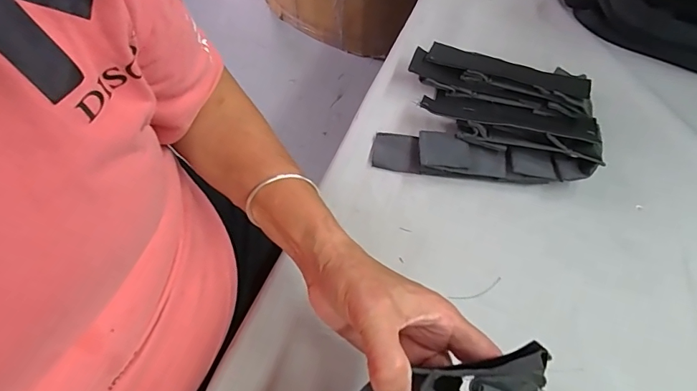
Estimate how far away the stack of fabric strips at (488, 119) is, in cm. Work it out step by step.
Edges: (373, 140), (604, 161)
Real span ≈ 26.5 cm
Apparent span = √((604 − 373)² + (161 − 140)²) = 232 px
Focal length ≈ 420 px
Distance = focal length × real span ÷ apparent span = 420 × 26.5 ÷ 232 = 48.0 cm
